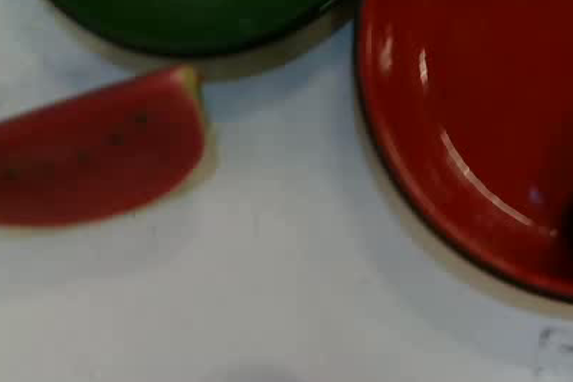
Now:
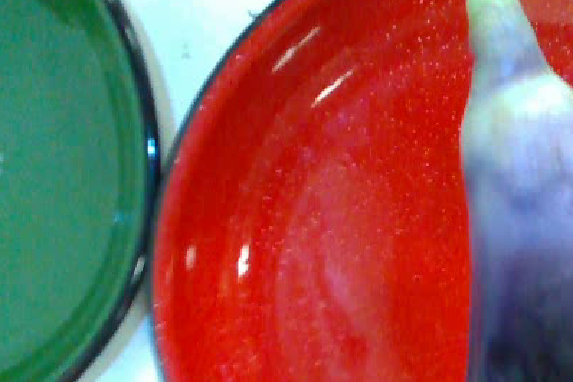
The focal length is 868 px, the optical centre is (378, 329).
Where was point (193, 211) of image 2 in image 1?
out of view
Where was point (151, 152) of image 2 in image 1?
out of view
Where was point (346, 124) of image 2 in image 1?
out of view
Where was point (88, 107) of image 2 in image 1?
out of view
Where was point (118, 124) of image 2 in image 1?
out of view
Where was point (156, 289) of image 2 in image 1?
out of view
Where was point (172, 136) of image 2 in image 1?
out of view
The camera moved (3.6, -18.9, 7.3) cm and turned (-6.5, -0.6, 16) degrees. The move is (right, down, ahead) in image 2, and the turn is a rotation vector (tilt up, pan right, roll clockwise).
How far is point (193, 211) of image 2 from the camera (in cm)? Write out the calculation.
In image 1: out of view, so can't triangulate
Depth ≈ 31.5 cm
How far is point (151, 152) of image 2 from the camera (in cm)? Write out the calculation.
In image 1: out of view, so can't triangulate
Depth ≈ 31.6 cm
